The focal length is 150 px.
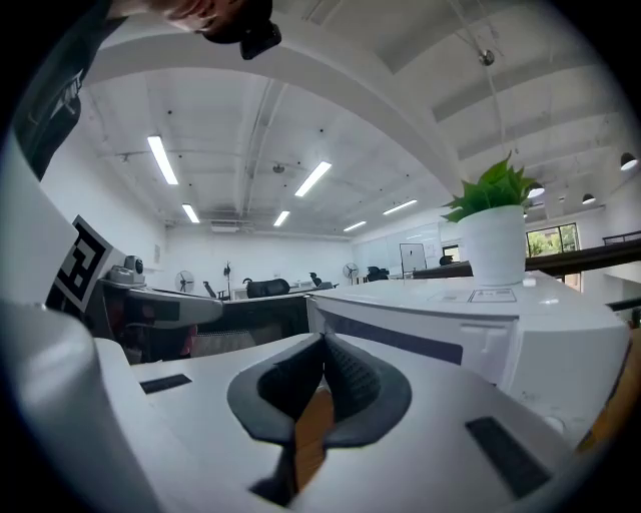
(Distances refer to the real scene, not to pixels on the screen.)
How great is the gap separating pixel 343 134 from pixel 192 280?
21.778 ft

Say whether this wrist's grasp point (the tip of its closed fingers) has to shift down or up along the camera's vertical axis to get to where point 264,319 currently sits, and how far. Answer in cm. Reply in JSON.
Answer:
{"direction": "down", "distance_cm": 7.8}

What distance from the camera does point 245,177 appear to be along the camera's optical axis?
3407 mm

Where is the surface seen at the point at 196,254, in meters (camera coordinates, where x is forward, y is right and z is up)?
(4.867, -4.900, 0.122)

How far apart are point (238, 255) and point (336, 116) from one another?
220.15 inches

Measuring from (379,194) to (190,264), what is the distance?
767.8cm

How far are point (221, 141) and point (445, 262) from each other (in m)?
4.577

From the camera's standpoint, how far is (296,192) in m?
3.325

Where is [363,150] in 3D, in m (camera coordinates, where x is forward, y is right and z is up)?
(3.176, 0.953, 2.606)

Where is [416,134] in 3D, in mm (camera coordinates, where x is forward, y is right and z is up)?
(1053, 862, 1153)

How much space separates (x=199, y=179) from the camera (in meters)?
3.025

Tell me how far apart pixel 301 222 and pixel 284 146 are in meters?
3.857

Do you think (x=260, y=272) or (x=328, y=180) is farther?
(x=260, y=272)

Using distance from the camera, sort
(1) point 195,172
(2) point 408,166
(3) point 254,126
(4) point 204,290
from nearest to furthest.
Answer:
(3) point 254,126
(1) point 195,172
(2) point 408,166
(4) point 204,290

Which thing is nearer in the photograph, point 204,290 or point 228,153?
point 228,153

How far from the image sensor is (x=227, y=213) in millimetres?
4999

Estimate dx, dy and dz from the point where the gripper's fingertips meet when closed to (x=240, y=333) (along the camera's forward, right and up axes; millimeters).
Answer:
(174, -169, -106)

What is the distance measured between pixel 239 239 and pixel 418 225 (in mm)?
7136

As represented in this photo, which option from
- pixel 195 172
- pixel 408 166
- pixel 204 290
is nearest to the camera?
pixel 195 172

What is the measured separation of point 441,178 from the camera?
1.760 m

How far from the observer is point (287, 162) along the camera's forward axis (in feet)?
11.132

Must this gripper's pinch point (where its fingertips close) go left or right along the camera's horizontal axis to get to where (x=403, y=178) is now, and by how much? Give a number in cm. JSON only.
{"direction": "right", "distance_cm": 259.6}

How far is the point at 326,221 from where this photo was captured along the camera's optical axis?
7.100m

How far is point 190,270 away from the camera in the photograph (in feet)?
15.381

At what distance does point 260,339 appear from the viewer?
29.8 cm

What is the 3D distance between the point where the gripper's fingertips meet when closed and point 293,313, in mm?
238

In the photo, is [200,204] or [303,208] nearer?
[200,204]
